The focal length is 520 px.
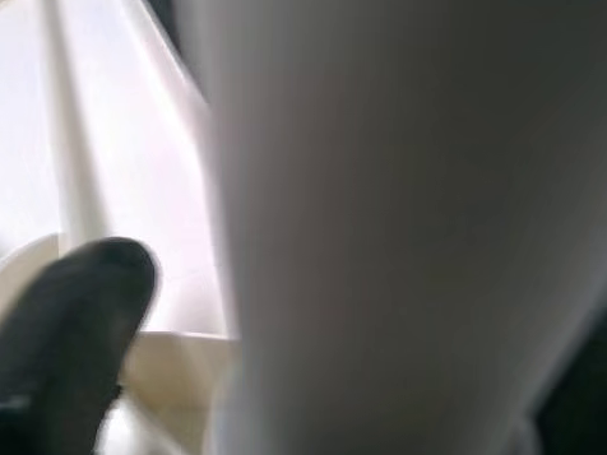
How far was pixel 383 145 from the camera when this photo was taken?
0.142 ft

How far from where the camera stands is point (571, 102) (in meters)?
0.040

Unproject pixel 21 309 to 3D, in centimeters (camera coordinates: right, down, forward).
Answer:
(-3.7, 1.1, 6.5)

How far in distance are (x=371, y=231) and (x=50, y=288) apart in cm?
4.5

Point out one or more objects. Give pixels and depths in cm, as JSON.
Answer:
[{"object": "leg", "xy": [404, 218], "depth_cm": 5.1}]

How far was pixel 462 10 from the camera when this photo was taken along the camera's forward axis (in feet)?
0.120

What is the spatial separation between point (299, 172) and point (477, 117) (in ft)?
0.050

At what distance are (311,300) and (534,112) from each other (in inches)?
1.14

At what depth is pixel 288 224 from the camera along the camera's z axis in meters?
0.050

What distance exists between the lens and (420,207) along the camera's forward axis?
0.050 meters

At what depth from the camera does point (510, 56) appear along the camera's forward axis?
0.038 metres

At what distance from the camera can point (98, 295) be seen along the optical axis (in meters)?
0.070

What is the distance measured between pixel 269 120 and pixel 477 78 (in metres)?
0.017

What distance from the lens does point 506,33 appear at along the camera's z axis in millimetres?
37

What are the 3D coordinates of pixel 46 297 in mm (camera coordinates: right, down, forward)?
(-34, 9, 66)
